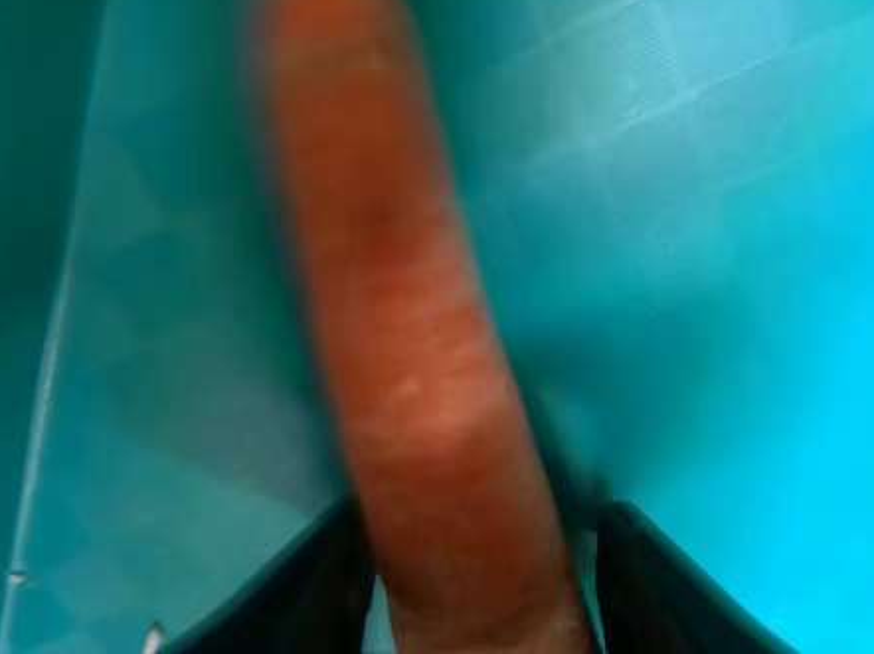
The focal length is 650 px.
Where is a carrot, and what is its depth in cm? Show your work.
Location: (432, 415)
Edges: (315, 331), (477, 285)
Span in the image = sqrt((477 - 315)**2 + (331 - 285)**2) = 168 px
Real span ~ 2.1 cm
Distance from the camera = focal length * real span / span in the image = 650 * 2.1 / 168 = 8.1 cm
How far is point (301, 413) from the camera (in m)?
0.09
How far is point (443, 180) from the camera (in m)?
0.08
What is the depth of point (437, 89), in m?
0.08
